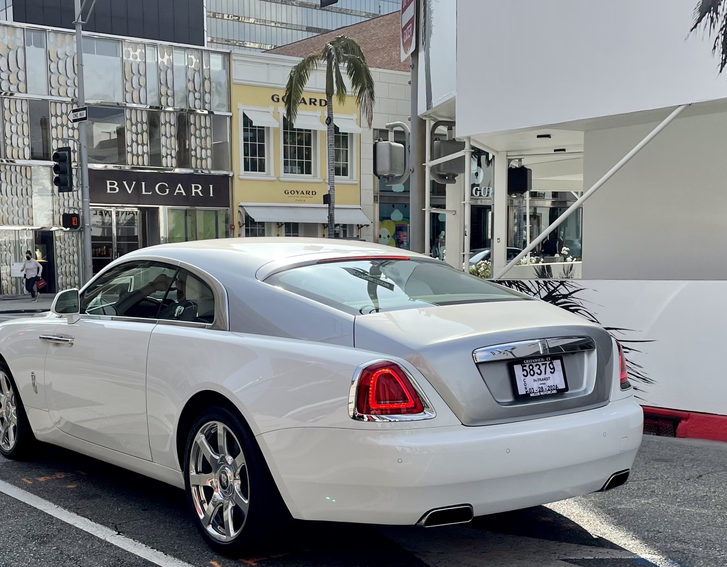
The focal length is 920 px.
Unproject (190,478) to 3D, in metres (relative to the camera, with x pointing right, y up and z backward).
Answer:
(-0.88, -0.99, -4.57)

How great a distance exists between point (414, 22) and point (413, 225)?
9.14ft

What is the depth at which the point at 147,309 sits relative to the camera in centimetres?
518

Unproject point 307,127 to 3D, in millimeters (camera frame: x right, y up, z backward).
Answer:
(-2385, 6574, -38906)

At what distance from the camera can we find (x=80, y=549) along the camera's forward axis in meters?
4.58

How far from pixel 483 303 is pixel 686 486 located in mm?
2317

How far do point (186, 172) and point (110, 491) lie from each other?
30706 millimetres

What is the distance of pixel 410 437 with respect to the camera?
148 inches

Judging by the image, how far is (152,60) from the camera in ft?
113

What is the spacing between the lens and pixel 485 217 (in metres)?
38.4

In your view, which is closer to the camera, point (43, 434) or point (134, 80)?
point (43, 434)

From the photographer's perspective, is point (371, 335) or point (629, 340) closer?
point (371, 335)

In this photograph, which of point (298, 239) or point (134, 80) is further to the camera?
point (134, 80)

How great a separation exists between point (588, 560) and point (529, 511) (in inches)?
32.9

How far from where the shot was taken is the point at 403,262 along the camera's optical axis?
513 cm

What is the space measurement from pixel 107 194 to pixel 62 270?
3.22m

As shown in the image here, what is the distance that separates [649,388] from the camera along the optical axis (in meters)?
8.09

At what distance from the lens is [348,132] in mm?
39878

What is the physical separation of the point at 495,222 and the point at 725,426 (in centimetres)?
359

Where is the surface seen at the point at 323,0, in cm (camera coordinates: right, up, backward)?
(-56, 392, -1285)

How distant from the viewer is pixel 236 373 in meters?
4.27

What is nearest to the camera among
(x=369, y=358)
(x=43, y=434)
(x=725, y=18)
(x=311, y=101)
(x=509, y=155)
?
(x=369, y=358)

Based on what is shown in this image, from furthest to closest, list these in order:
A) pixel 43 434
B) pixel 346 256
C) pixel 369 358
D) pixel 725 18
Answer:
pixel 725 18 → pixel 43 434 → pixel 346 256 → pixel 369 358
